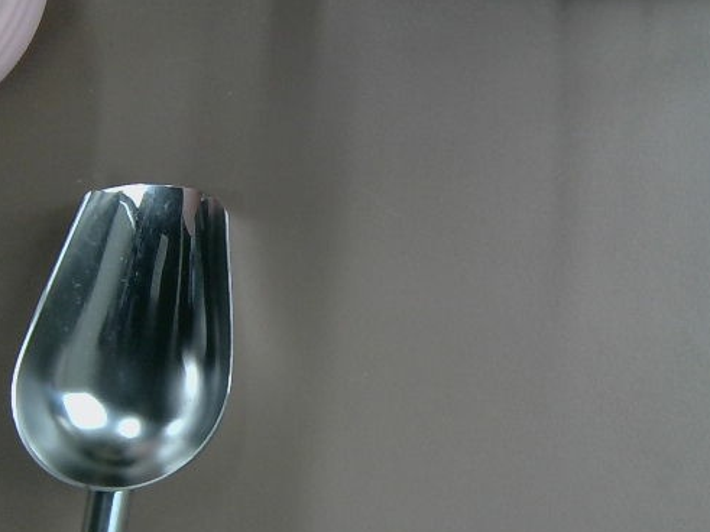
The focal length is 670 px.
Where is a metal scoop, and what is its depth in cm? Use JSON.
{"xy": [123, 366], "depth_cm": 31.4}
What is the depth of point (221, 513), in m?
0.34
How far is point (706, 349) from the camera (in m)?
0.34
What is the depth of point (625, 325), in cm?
34.5
